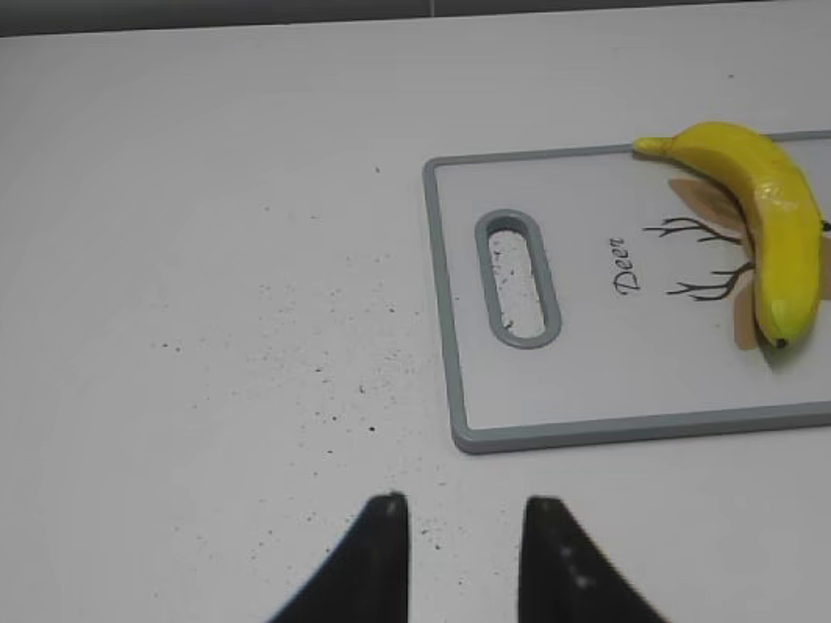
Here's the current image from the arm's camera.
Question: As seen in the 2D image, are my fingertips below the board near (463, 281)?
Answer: yes

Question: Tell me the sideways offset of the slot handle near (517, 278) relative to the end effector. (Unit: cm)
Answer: 3.6 cm to the right

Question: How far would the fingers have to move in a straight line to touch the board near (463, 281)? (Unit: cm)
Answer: approximately 33.4 cm

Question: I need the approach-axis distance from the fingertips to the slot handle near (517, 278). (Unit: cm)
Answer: approximately 33.6 cm

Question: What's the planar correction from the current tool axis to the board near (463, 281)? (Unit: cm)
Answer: 0.4 cm to the right, 4.8 cm down

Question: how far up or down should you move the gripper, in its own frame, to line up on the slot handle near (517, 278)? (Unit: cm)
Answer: 4.8 cm down

